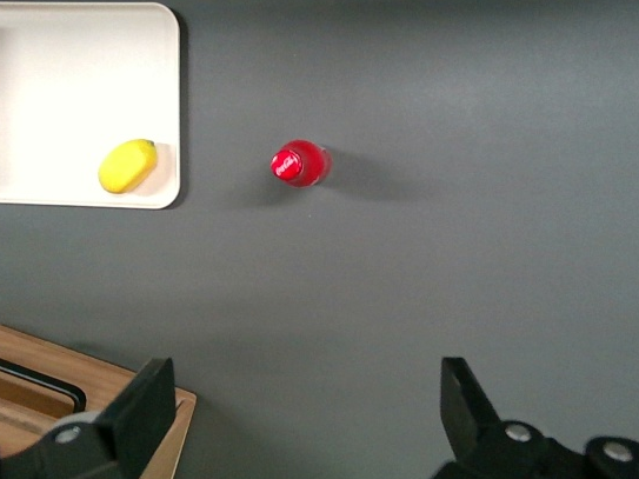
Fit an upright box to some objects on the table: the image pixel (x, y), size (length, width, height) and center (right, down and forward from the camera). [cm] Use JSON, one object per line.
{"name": "red bottle", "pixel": [301, 163], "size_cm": [4.7, 4.6, 15.5], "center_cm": [-1.3, -8.7, 51.2]}

